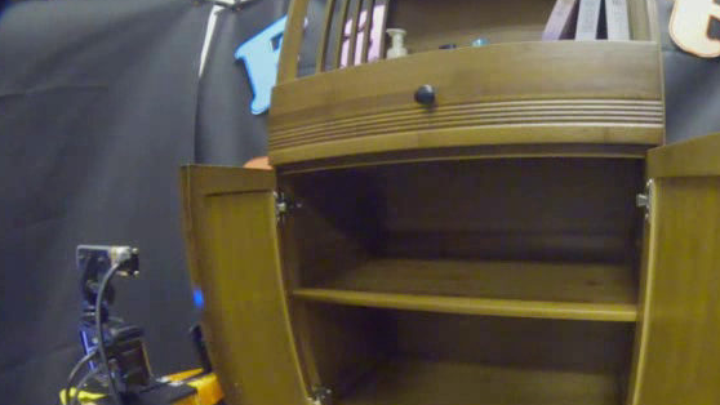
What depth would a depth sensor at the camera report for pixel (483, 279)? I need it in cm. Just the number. 63.0
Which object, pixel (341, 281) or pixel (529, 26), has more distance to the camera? pixel (529, 26)
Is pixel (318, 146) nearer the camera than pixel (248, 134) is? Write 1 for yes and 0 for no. 1
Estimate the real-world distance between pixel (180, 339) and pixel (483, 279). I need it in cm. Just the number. 96.1
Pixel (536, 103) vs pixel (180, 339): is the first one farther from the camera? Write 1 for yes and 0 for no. 0
